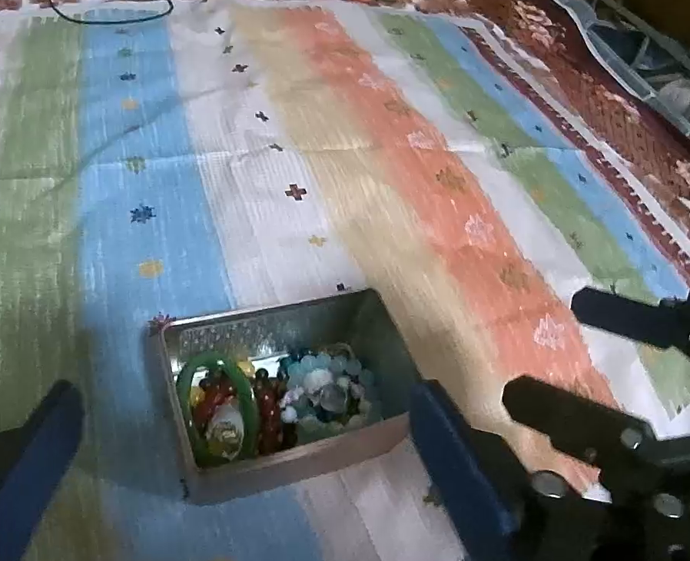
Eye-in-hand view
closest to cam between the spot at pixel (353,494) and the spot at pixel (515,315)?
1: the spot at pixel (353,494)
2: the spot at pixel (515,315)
1

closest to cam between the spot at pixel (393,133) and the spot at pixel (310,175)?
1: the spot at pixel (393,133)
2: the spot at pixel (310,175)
2

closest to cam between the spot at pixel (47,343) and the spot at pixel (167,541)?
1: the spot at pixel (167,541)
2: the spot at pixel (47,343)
1

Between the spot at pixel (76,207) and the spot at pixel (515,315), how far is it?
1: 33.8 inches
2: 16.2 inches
2

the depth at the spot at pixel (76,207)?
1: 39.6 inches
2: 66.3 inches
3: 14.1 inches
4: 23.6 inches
3

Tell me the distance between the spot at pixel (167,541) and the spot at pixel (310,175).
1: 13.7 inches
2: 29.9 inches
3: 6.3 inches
1

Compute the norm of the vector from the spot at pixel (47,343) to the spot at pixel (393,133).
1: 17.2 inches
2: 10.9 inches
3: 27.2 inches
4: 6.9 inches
1

